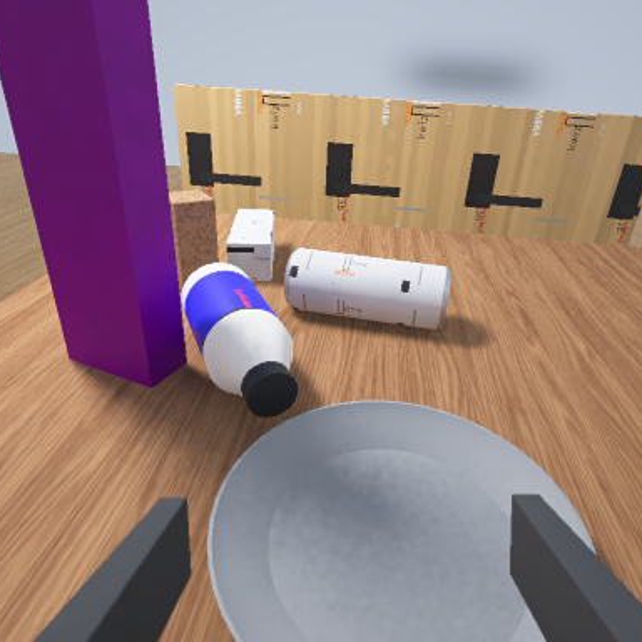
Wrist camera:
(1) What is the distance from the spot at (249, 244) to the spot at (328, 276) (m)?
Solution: roughly 0.105 m
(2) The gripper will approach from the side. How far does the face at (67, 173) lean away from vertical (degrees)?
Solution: roughly 0 deg
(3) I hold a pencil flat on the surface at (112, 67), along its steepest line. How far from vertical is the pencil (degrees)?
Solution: roughly 0 deg
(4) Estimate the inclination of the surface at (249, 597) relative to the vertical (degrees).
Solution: roughly 57 deg
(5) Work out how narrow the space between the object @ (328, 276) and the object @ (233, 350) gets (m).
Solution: roughly 0.028 m
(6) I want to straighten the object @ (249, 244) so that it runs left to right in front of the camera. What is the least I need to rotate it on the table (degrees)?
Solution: roughly 87 deg
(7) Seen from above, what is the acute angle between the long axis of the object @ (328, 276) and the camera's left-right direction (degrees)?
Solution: roughly 14 deg
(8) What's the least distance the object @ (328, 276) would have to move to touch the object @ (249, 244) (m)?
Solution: roughly 0.038 m
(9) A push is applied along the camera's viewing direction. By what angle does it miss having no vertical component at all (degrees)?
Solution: roughly 28 deg
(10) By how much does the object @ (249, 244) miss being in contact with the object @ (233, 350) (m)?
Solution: roughly 0.081 m
